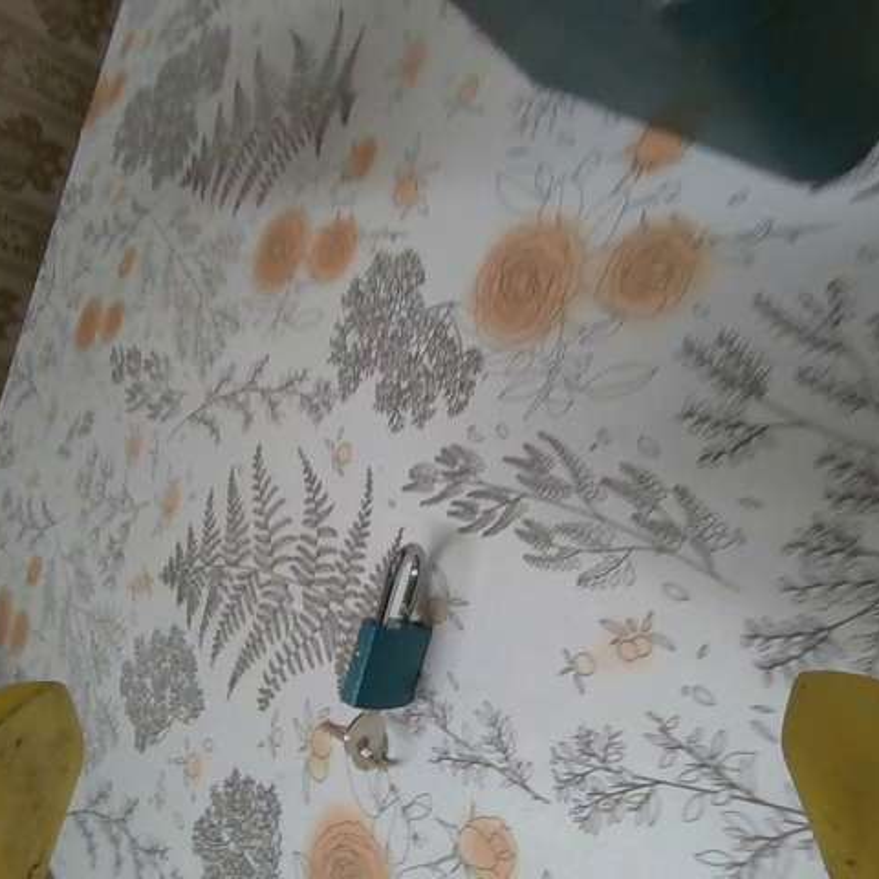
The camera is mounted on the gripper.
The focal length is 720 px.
Give me the longest visible dimension of the small teal padlock. Roughly is fine.
Answer:
5 centimetres
the depth at the silver key? Roughly is fine.
Answer:
21 centimetres
